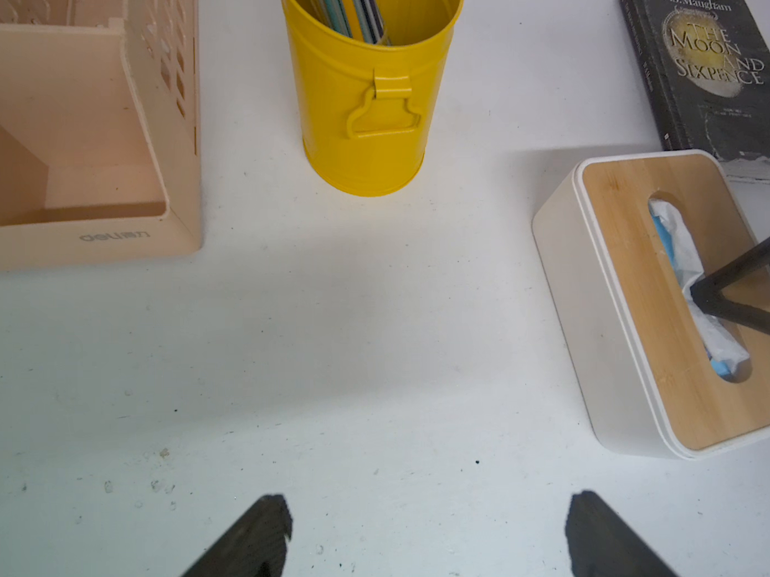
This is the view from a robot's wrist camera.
- the tissue paper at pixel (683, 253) forward distance from tips along the approach axis: 16.0 cm
- the peach desk organizer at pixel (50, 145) forward distance from tips along the approach axis: 16.2 cm
- the white tissue box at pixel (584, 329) forward distance from tips along the approach axis: 15.2 cm
- the yellow pencil cup forward distance from tips along the approach axis: 14.8 cm
- lateral correction for the tissue paper: Right
- the white tissue box left/right from fingers: 10.3 cm right
- fingertip-to-peach desk organizer lateral offset: 21.5 cm left
- the yellow pencil cup left/right of gripper: Left
